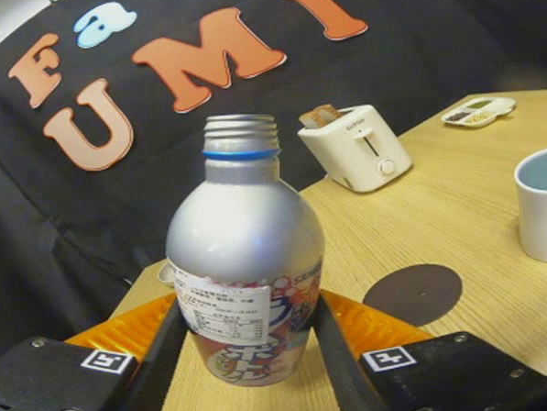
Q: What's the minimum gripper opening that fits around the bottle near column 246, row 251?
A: around 6 cm
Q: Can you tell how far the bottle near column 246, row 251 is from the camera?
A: around 9 cm
